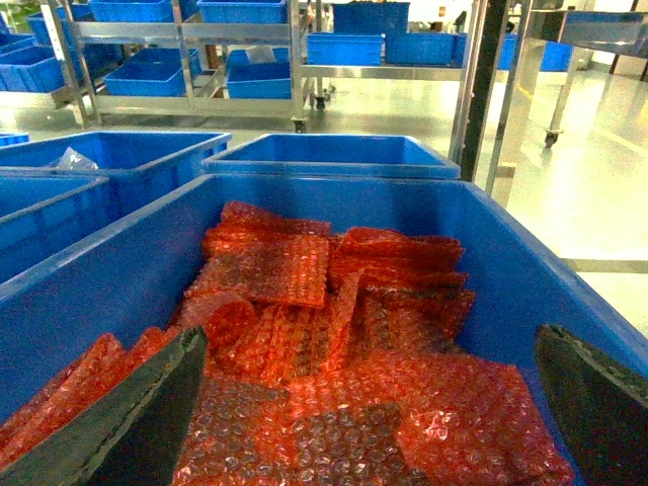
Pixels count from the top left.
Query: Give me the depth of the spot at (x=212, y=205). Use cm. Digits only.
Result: 51.4
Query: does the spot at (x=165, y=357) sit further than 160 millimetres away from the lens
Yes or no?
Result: no
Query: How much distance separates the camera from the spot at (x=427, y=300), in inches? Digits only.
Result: 16.6
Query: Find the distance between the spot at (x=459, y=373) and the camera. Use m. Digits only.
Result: 0.266
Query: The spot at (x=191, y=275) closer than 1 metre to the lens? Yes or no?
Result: yes
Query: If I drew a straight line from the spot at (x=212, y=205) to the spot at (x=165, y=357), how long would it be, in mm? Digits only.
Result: 451
